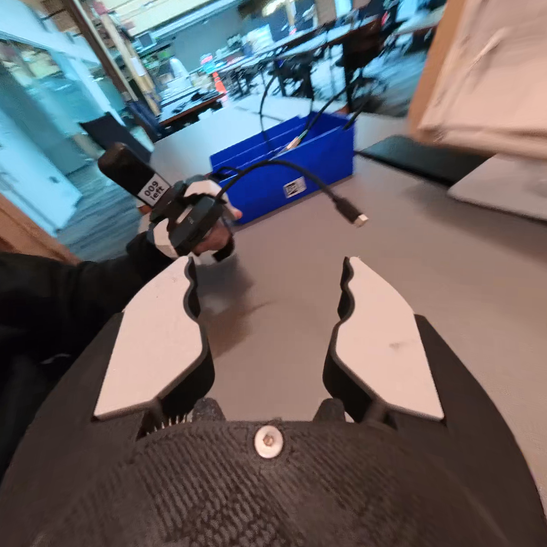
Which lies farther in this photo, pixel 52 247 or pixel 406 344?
pixel 52 247

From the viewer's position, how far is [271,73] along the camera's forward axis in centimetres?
463.2

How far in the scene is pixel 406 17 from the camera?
402.0 centimetres

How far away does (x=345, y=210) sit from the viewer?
0.625ft

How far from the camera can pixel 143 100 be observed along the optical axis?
4.575m

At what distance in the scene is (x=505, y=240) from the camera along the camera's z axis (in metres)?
0.293

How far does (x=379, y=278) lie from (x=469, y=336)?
0.641 ft

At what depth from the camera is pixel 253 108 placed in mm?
1306

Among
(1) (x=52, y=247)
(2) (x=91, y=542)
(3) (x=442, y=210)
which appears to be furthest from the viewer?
(1) (x=52, y=247)

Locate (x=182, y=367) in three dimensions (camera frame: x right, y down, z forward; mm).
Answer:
(-25, 26, 68)

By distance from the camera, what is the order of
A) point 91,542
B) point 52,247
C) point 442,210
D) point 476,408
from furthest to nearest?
1. point 52,247
2. point 442,210
3. point 476,408
4. point 91,542

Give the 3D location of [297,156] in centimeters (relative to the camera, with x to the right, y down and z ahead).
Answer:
(4.4, -21.6, 45.0)

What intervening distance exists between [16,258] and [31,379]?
19.7cm

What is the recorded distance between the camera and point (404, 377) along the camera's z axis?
0.067 metres

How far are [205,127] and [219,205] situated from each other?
140.5cm

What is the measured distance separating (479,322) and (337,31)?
12.744ft

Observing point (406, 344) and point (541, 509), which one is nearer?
point (541, 509)

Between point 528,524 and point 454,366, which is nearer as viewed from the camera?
point 528,524

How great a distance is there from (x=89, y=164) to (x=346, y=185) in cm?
599.3

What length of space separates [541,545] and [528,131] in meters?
0.336

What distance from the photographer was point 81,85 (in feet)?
15.658

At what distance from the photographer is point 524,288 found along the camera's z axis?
24.8 cm

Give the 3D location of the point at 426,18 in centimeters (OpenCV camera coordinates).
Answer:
(104.1, -173.9, 166.7)
